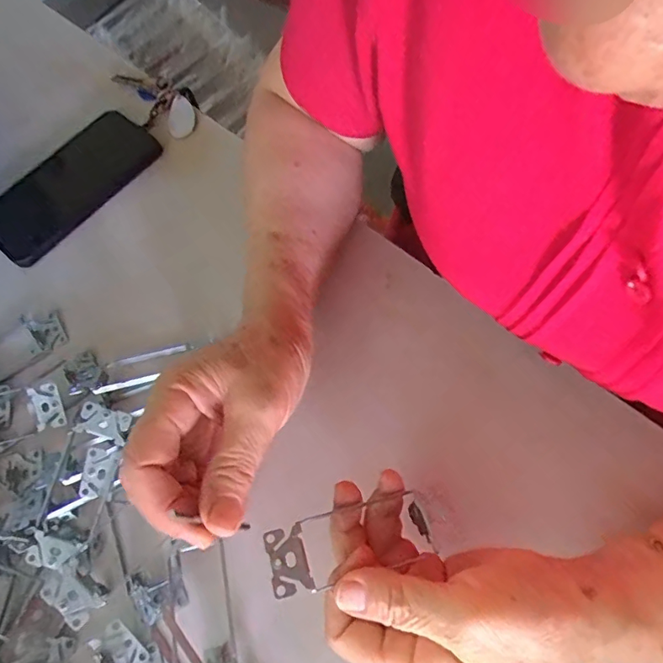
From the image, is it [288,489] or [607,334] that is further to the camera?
[288,489]

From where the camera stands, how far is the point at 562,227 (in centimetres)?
24.5

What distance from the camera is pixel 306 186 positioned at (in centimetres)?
36.1

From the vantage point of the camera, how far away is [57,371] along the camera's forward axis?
384mm

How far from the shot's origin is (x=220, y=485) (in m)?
0.235

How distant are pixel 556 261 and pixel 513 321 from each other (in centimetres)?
4.5

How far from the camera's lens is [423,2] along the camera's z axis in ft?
0.726

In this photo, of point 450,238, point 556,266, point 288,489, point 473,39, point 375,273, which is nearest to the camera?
point 473,39

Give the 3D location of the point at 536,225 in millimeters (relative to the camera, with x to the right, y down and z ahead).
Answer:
(106, -55, 251)

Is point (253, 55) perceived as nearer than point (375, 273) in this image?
No

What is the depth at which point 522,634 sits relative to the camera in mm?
215

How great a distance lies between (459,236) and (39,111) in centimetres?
60.8

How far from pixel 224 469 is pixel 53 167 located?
39.9 cm

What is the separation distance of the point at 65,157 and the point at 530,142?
439 millimetres

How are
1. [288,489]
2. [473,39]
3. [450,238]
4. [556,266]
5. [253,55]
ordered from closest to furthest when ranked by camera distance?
1. [473,39]
2. [556,266]
3. [450,238]
4. [288,489]
5. [253,55]

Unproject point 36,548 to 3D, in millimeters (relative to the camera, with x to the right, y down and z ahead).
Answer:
(-189, 140, 313)

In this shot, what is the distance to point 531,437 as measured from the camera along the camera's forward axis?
0.371m

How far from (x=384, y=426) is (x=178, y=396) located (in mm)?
178

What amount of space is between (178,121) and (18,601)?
0.422 metres

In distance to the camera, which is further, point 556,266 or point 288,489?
point 288,489

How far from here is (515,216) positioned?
0.254m

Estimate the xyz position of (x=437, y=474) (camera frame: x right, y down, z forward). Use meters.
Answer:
(0.080, 0.108, 0.368)

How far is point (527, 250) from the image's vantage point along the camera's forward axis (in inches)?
10.21
